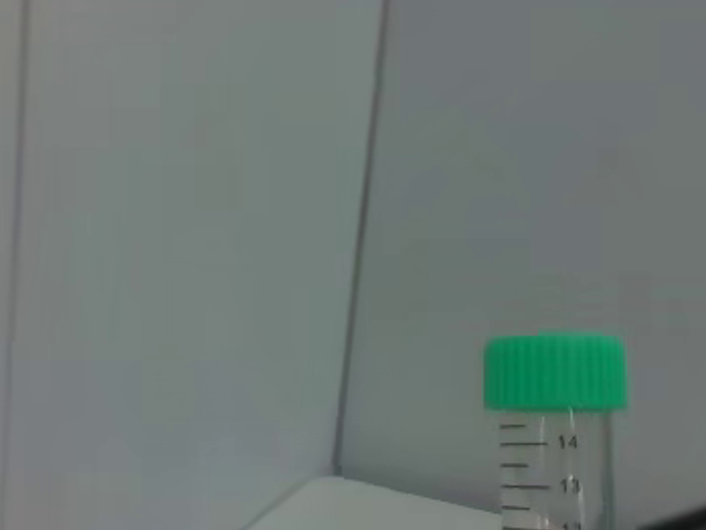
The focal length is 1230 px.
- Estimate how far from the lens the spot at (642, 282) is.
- 763 millimeters
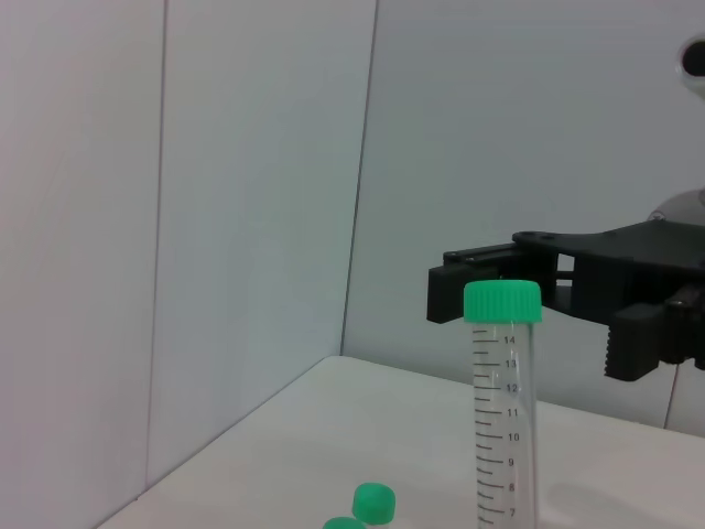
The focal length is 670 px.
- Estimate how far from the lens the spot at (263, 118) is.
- 565 millimeters
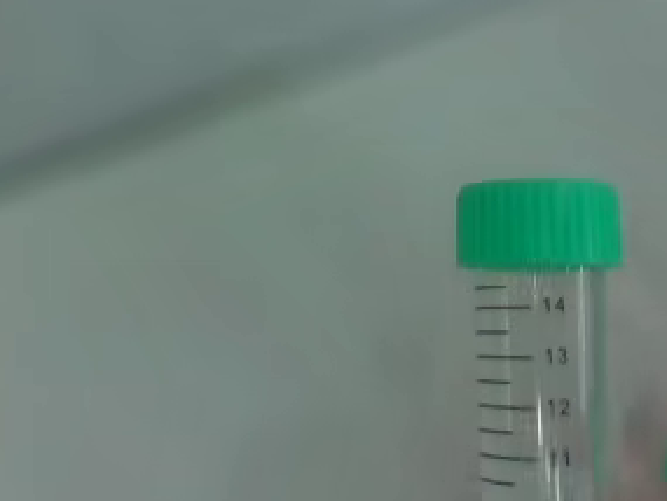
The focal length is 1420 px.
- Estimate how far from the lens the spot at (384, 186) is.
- 502 millimeters
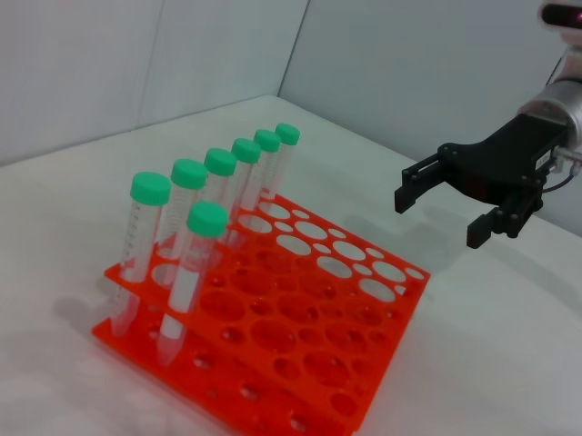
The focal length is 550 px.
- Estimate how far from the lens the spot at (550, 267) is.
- 697 millimeters
